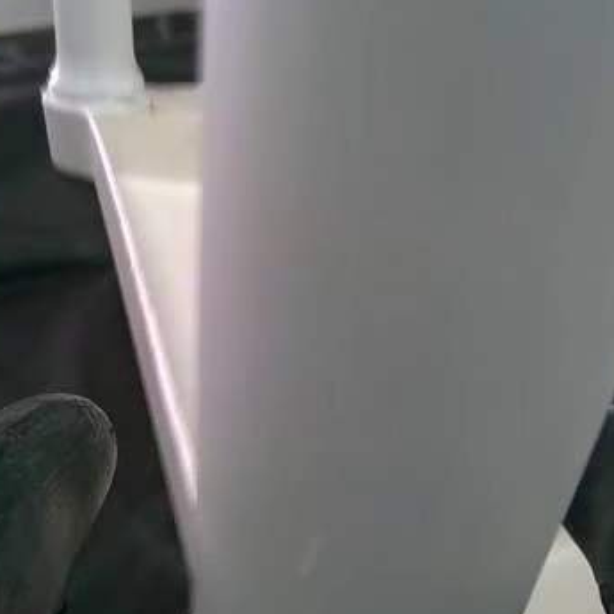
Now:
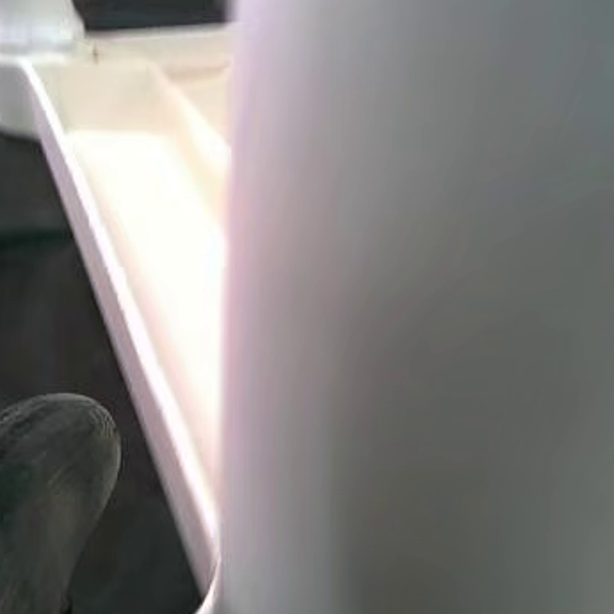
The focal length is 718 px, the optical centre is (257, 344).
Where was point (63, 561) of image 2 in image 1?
on the gripper
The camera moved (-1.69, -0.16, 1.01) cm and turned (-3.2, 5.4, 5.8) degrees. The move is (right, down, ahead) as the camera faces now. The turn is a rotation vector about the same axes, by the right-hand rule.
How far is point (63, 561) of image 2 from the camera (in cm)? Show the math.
Match in image 1: it moves with the camera, so can't triangulate
Depth ≈ 8.2 cm
